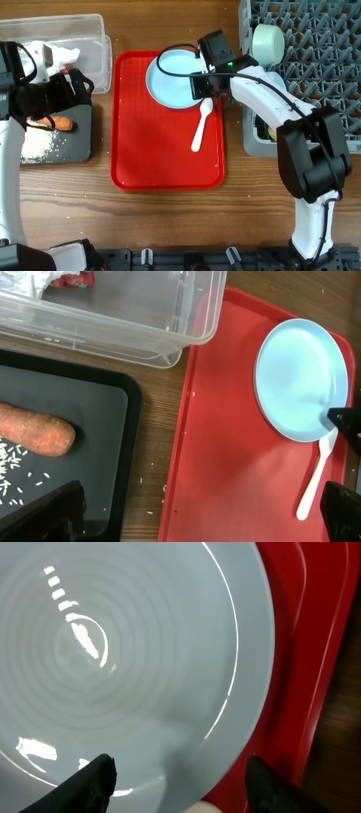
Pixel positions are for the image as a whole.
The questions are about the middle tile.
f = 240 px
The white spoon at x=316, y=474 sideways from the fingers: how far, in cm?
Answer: right: 17.6 cm
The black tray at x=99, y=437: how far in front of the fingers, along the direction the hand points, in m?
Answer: 0.156 m
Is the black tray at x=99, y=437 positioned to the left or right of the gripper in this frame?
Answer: left
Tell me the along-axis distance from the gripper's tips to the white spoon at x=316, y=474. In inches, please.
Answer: 8.9 in
